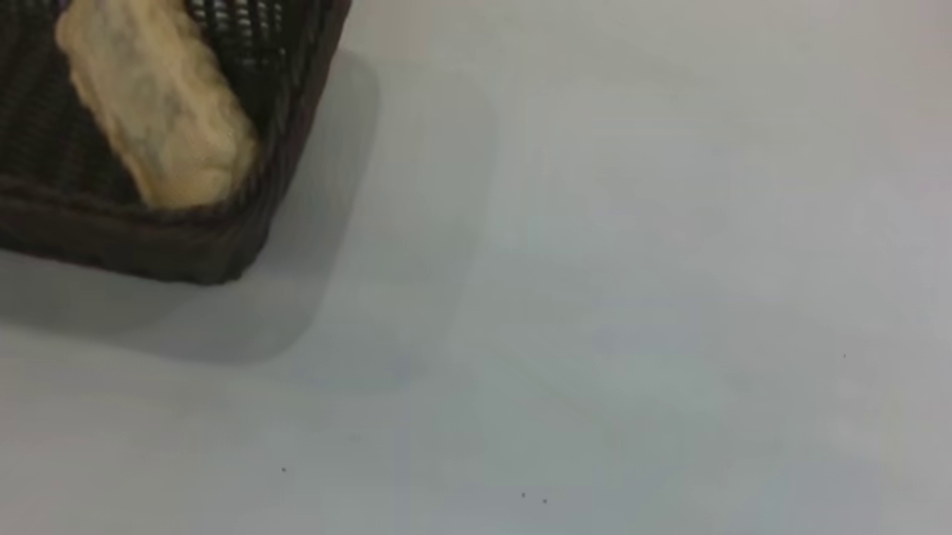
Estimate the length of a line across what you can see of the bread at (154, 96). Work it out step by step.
Actual span ≈ 6.4 cm
Endpoints: (99, 129), (217, 60)
Apparent span = √((217 - 99)² + (129 - 60)²) = 137 px
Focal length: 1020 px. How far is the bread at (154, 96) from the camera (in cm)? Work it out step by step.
Depth = focal length · actual span / apparent span = 1020 · 6.4 / 137 = 47.6 cm
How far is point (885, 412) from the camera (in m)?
0.48
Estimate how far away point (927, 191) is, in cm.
53.4
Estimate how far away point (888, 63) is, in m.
0.57
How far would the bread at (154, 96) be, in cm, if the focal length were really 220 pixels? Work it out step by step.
Depth = focal length · actual span / apparent span = 220 · 6.4 / 137 = 10.3 cm
